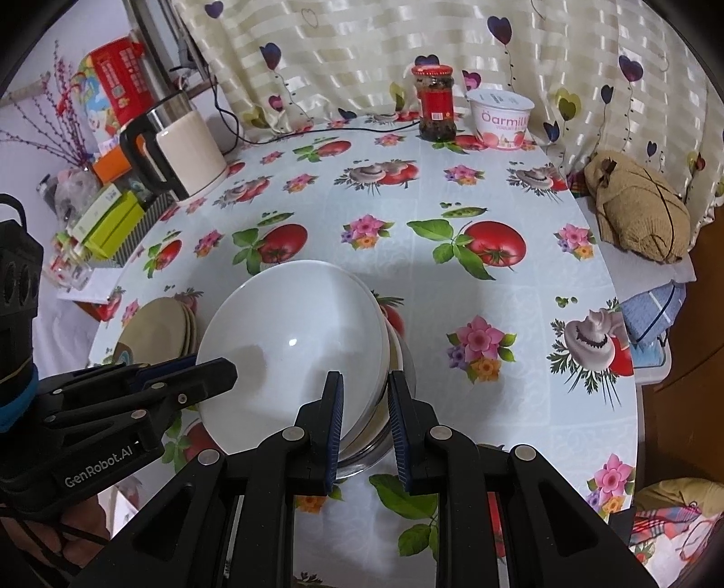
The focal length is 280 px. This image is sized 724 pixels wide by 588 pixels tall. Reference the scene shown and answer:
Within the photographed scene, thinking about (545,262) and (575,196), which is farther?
(575,196)

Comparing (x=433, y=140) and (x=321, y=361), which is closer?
(x=321, y=361)

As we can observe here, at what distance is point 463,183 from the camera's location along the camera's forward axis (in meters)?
0.322

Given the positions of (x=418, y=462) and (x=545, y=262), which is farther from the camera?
(x=545, y=262)

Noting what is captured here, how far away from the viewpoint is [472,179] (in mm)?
324

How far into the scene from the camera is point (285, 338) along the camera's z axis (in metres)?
0.173

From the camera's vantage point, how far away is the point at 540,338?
0.649 feet

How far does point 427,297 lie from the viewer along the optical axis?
242 mm

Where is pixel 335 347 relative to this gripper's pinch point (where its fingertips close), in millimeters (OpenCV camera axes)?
(-17, -13, 36)

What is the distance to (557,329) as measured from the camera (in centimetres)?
19.7

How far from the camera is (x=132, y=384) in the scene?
111 mm

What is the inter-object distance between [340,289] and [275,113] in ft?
2.030

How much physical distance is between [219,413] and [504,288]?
0.244m

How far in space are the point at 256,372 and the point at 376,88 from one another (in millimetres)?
570

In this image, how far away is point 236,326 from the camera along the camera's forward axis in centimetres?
16.1

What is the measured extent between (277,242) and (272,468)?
0.304 meters

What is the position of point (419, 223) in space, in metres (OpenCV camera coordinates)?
(0.065, -0.093, 0.295)

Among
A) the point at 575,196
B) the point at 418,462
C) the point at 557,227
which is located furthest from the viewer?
the point at 575,196

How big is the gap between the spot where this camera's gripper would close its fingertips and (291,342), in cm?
6.6

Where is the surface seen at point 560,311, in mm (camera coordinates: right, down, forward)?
(179, 4, 204)

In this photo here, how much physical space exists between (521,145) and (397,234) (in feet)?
1.008

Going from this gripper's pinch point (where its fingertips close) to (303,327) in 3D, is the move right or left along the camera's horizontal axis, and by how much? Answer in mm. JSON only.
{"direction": "left", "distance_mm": 37}

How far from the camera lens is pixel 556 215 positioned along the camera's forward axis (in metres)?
0.265

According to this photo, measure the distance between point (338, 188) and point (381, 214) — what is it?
9.4 cm

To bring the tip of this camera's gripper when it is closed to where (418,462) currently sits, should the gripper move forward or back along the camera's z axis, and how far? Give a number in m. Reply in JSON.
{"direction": "back", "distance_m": 0.059}

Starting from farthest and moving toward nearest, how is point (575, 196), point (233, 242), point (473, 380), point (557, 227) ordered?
point (575, 196)
point (233, 242)
point (557, 227)
point (473, 380)

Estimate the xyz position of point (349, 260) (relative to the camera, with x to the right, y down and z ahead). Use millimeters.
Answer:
(-12, -49, 285)
